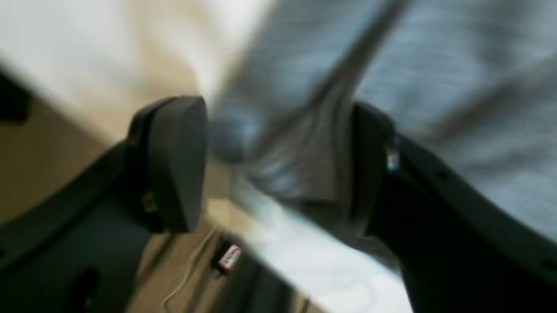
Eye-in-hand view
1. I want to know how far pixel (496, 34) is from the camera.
10.2 cm.
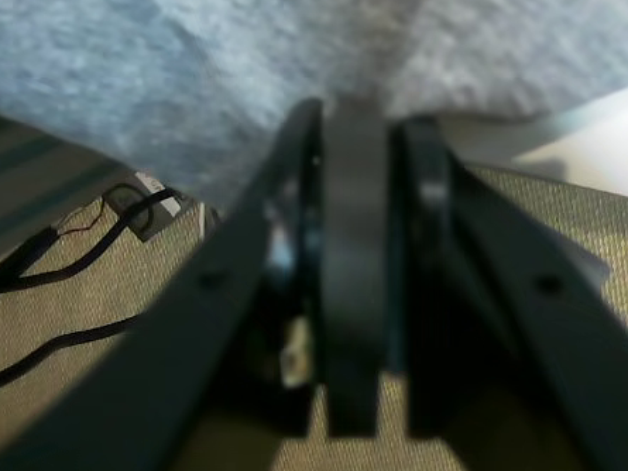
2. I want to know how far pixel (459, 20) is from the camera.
13.4 cm.
